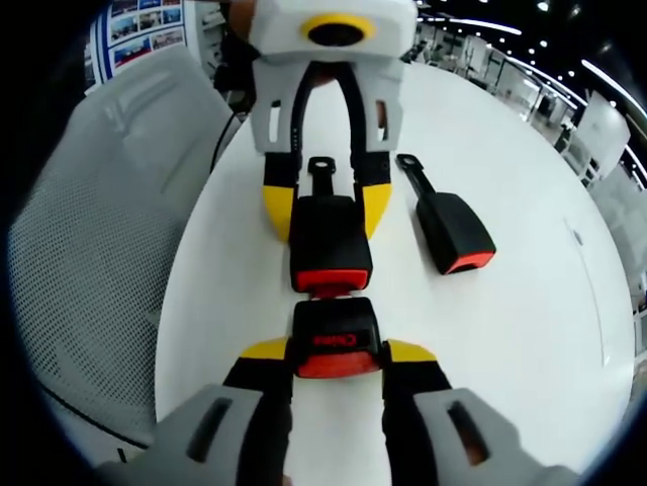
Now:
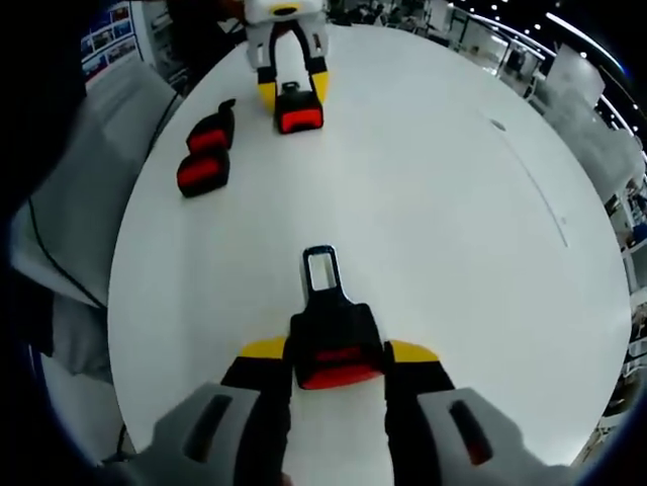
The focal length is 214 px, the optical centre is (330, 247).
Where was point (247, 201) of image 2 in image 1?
hidden
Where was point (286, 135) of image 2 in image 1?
[437, 271]
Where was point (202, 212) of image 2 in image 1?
[330, 399]
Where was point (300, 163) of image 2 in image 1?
[461, 333]
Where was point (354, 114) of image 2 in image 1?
[496, 241]
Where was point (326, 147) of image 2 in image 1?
[482, 304]
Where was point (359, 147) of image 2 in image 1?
[508, 305]
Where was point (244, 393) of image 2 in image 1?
on the gripper
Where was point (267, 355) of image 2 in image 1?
on the gripper
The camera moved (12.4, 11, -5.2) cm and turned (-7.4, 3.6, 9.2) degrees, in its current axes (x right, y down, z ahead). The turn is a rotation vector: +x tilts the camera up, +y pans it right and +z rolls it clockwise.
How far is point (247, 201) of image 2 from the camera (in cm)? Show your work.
Same point in image 1: hidden, so can't triangulate
Depth ≈ 17.3 cm
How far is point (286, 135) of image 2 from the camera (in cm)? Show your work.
Same point in image 1: (437, 271)
Lens distortion: too large to triangulate
Depth ≈ 21.1 cm
